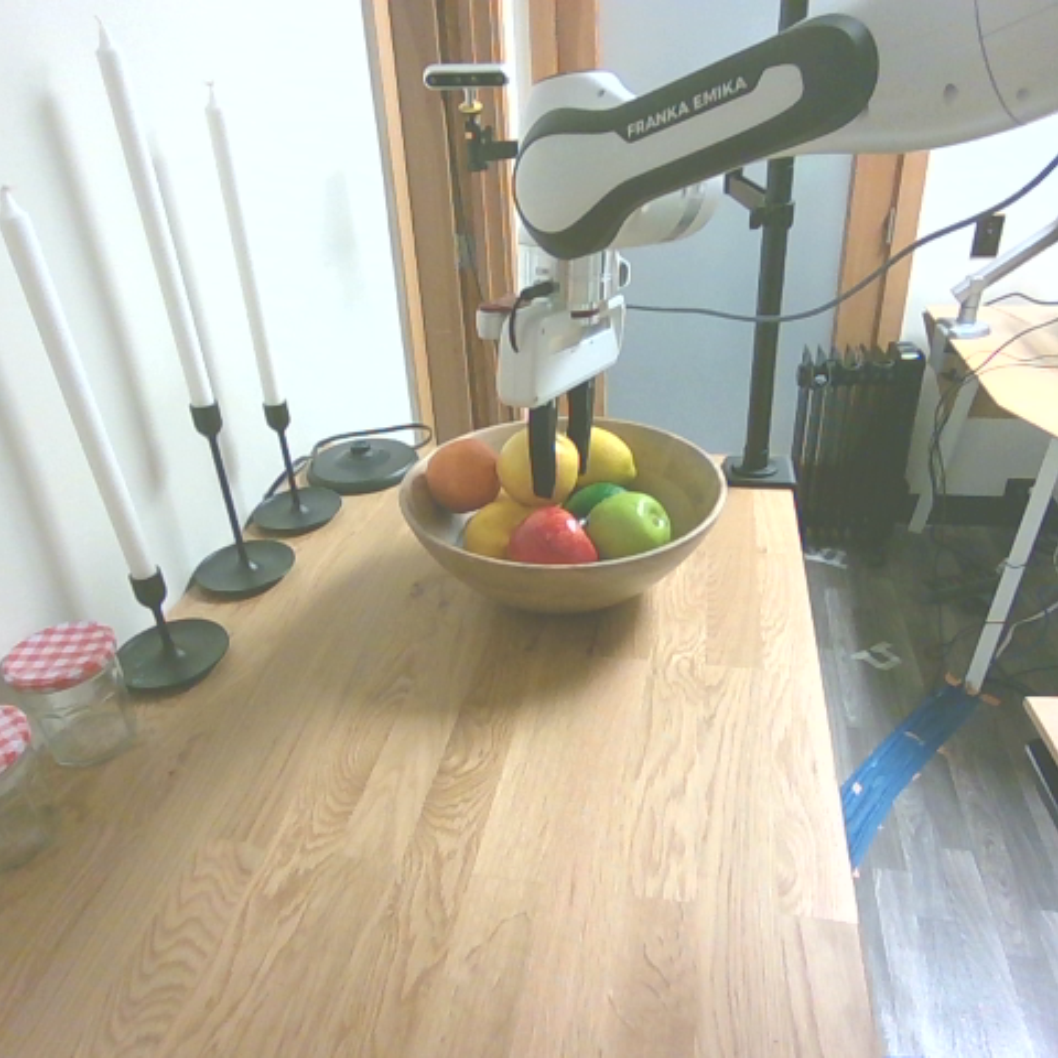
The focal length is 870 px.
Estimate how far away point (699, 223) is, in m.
0.677
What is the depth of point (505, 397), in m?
0.727
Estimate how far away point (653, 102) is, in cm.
54.3
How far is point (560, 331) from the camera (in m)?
0.747
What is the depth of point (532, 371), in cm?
70.9
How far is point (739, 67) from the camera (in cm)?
50.9
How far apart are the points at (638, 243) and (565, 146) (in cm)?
10.0
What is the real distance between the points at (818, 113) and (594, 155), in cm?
14.3
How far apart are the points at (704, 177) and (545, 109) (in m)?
0.198
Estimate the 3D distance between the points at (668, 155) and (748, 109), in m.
0.054
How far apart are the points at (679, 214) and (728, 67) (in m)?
0.140
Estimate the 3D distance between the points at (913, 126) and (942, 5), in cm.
6.0
